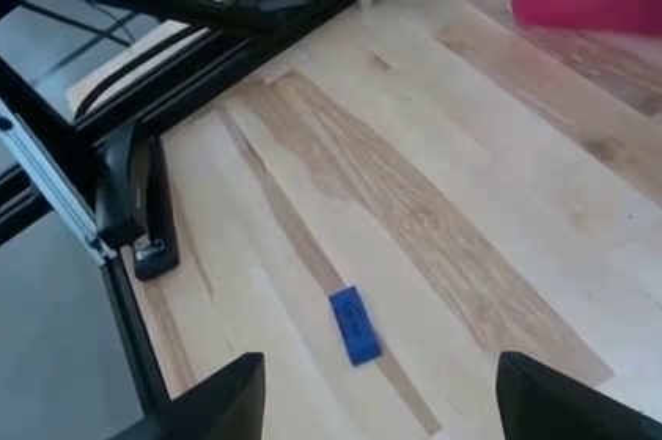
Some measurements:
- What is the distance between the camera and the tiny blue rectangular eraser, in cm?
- about 31.8 cm
